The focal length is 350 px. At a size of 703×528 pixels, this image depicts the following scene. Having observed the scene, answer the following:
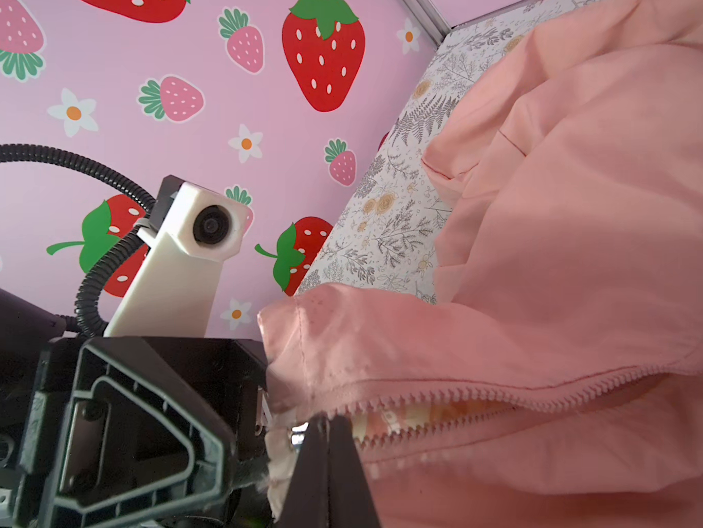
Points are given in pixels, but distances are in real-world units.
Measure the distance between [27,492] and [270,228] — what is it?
58.2cm

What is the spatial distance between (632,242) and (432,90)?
1.561ft

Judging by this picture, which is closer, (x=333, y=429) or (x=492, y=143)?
(x=333, y=429)

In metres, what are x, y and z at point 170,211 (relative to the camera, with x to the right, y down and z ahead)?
(-0.090, -0.024, 0.164)

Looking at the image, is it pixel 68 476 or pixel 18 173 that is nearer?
pixel 68 476

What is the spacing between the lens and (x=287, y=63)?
1.971 ft

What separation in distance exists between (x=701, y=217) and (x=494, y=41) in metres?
0.445

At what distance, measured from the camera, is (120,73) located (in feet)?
1.613

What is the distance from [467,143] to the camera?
40.0 centimetres

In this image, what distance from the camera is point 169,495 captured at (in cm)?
10.5

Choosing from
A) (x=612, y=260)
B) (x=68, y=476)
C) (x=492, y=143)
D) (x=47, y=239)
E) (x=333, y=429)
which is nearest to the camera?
(x=333, y=429)

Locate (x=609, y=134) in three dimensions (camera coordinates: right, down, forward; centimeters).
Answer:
(18.7, -8.9, 26.0)

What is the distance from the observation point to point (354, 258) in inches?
22.37

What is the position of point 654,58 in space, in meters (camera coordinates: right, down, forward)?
(0.228, -0.146, 0.268)

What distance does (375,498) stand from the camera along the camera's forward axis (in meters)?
0.139

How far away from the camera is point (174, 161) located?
56.1cm

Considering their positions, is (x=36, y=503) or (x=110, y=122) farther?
(x=110, y=122)

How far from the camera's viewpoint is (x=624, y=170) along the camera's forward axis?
24.6 centimetres

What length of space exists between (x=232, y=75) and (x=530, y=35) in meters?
0.449

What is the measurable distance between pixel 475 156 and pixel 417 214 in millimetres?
124

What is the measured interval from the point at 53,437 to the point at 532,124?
37.7 centimetres

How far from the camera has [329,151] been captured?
0.684m

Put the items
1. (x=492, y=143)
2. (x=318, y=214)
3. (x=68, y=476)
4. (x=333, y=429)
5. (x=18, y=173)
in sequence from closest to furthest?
1. (x=333, y=429)
2. (x=68, y=476)
3. (x=492, y=143)
4. (x=18, y=173)
5. (x=318, y=214)
